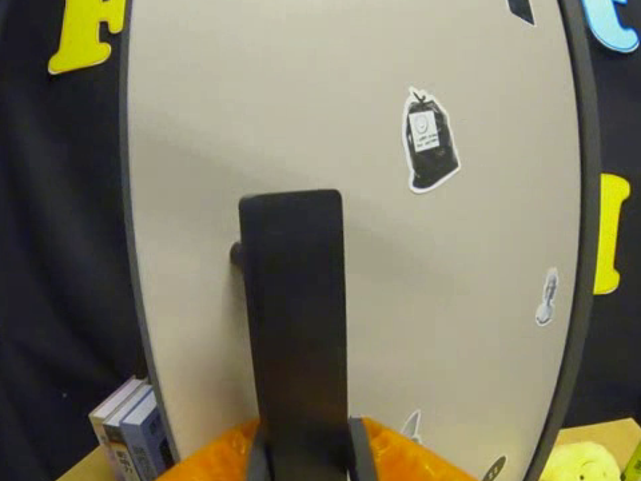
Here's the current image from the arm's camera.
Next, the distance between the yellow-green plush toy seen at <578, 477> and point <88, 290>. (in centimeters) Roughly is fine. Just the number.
96

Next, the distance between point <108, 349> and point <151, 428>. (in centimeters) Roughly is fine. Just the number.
37

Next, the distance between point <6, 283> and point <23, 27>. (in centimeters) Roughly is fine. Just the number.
69

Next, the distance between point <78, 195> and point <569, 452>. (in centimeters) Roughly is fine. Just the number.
104

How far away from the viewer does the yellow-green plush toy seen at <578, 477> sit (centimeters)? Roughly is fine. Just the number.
49

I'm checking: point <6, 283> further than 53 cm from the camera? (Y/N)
Y

